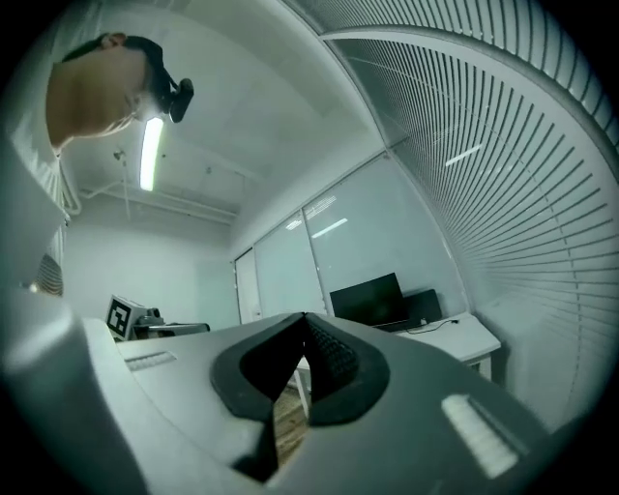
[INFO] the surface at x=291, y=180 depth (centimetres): 216.5
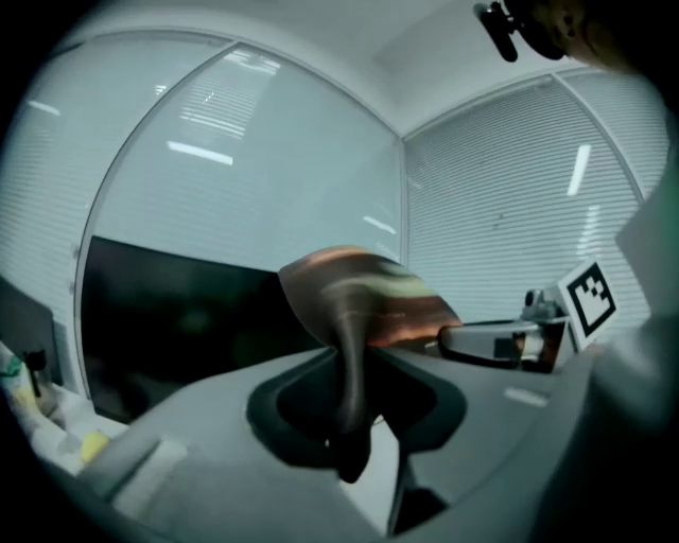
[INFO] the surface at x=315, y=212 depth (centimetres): 57.5
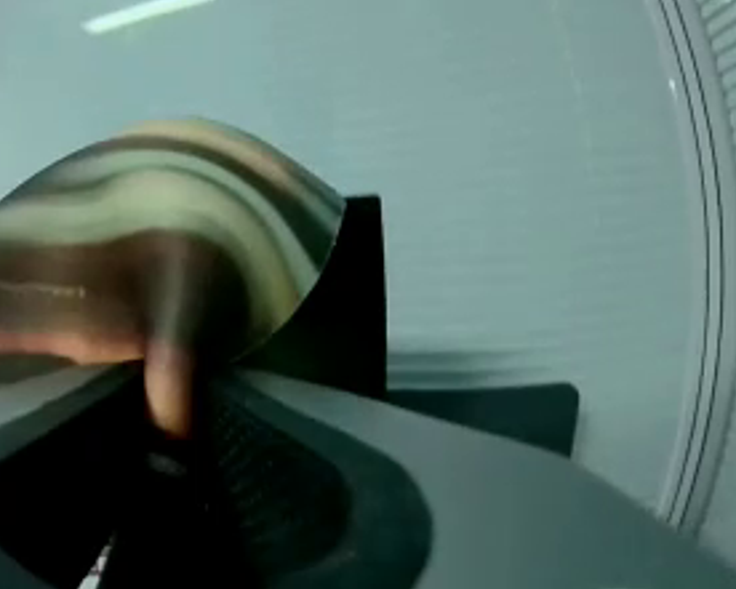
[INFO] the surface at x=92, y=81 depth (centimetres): 48.4
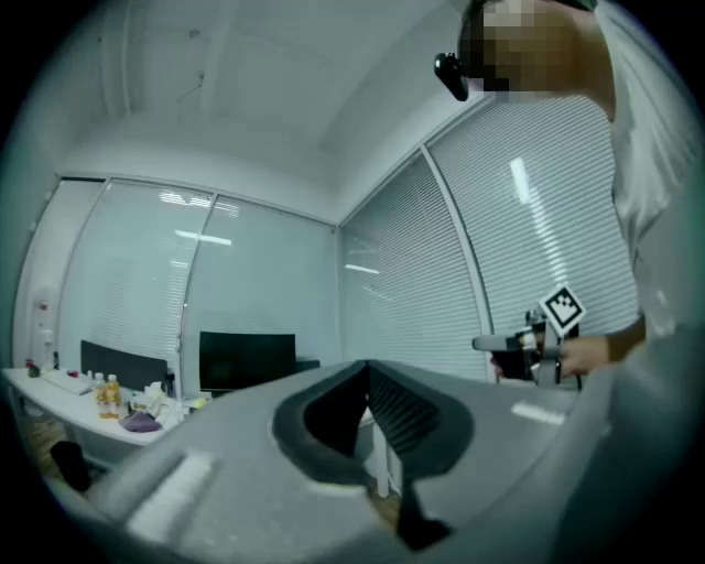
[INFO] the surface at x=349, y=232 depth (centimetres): 160.7
